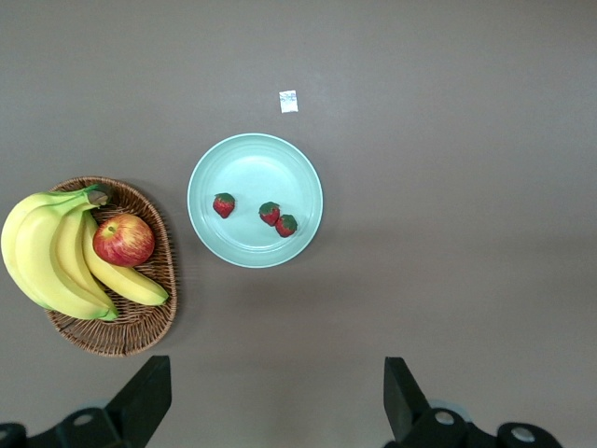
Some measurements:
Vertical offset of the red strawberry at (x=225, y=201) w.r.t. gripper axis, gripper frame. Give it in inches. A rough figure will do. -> 3 inches up
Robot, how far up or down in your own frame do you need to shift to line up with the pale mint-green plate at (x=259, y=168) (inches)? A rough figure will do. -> 5 inches up
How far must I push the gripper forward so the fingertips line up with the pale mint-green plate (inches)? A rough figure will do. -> around 15 inches
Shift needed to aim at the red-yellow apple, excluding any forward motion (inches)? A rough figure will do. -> 9 inches to the left and 1 inch up
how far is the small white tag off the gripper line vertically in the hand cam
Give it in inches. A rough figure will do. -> 8 inches up
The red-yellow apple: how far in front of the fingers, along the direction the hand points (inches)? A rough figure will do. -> around 13 inches
